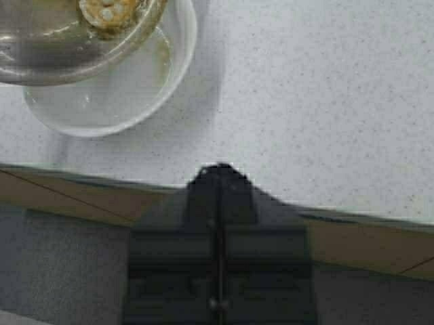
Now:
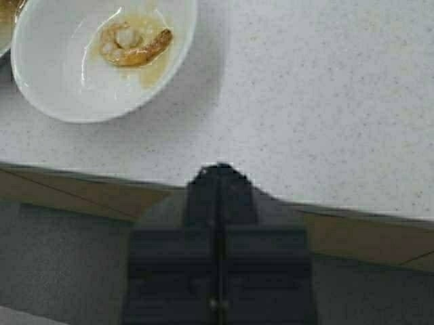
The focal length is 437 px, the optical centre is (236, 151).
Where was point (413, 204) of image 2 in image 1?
[405, 207]
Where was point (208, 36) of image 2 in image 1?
[212, 46]
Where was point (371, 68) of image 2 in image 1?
[367, 77]
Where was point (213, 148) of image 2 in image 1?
[215, 153]
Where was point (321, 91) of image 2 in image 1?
[319, 99]
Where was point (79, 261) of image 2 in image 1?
[83, 266]
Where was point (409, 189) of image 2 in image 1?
[402, 193]
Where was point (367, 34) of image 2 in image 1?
[364, 45]
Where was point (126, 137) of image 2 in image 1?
[133, 141]
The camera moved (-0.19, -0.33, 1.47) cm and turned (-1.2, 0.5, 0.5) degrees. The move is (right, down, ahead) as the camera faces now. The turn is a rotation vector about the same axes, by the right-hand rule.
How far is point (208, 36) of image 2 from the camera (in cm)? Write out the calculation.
Same point in image 1: (212, 46)
Lens distortion: small
With the camera's turn undone = (212, 46) rotated by (1.2, -0.5, -0.5) degrees = (207, 36)
Parallax in x = 207 − 208 = -1 px, too small to triangulate
Depth ≈ 34.5 cm
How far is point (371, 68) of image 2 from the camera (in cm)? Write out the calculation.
Same point in image 1: (367, 77)
Lens distortion: small
With the camera's turn undone = (367, 77) rotated by (1.2, -0.5, -0.5) degrees = (363, 67)
Parallax in x = 363 − 371 = -8 px, too small to triangulate
Depth ≈ 31.4 cm
